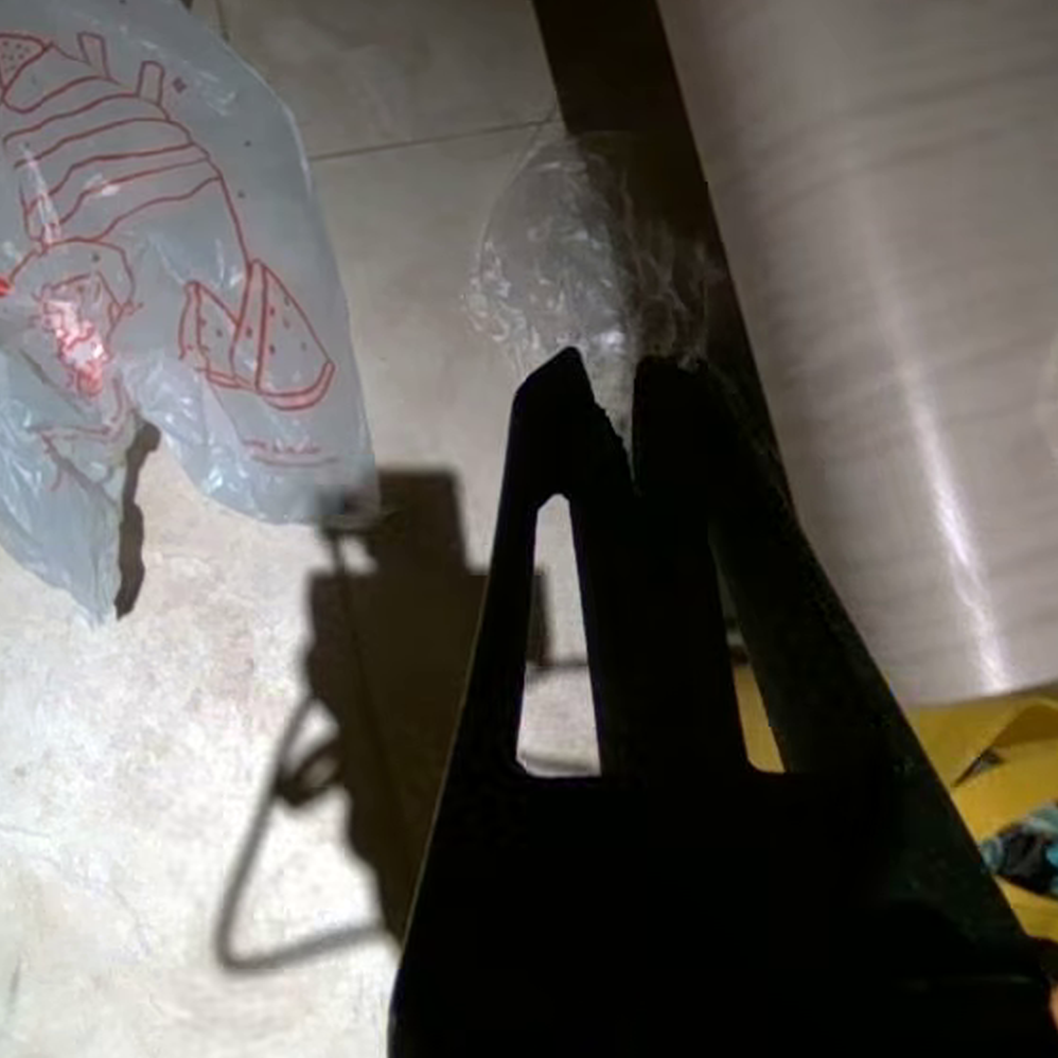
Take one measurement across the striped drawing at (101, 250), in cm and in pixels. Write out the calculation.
Physical size ≈ 12.9 cm
Edges: (22, 297), (225, 179)
Size in the image = √((225 - 22)² + (297 - 179)²) = 235 px
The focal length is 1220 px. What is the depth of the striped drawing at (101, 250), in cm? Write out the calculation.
Distance = focal length · physical size / size in the image = 1220 · 12.9 / 235 = 67.0 cm
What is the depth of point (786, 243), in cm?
44.8
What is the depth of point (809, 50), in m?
0.439
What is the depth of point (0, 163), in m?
0.678
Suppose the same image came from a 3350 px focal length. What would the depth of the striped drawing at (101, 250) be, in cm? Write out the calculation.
Distance = focal length · physical size / size in the image = 3350 · 12.9 / 235 = 183.9 cm
